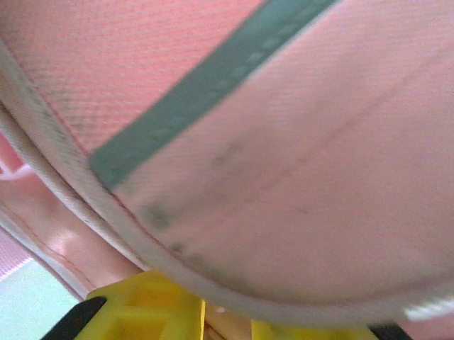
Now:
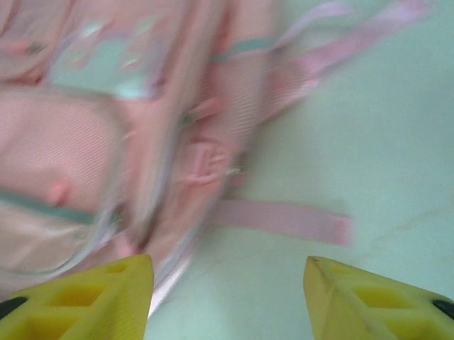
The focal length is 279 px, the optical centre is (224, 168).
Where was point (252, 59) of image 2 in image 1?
out of view
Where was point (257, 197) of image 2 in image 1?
out of view
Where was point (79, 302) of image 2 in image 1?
on the gripper
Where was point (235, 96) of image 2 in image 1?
out of view
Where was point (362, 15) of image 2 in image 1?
out of view
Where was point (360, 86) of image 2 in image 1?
out of view
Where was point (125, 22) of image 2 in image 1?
out of view
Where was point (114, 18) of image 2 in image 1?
out of view
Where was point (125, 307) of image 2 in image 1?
on the gripper
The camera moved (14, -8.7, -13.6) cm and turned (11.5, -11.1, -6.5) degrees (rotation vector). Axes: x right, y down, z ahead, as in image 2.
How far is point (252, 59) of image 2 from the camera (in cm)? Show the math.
Match in image 1: out of view, so can't triangulate
Depth ≈ 23.4 cm
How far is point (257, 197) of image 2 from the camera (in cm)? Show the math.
Match in image 1: out of view, so can't triangulate
Depth ≈ 26.4 cm
